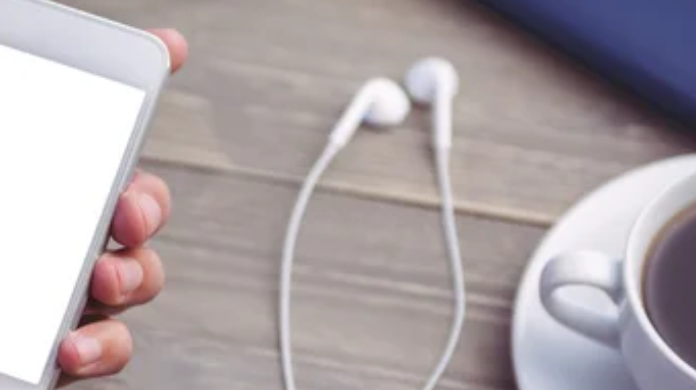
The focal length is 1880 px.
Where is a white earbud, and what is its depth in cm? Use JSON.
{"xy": [435, 94], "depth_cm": 59.9}
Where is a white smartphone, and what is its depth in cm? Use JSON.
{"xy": [11, 209], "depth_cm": 54.8}
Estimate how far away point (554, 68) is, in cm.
61.5
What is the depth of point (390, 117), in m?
0.60
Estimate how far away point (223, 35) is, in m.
0.62
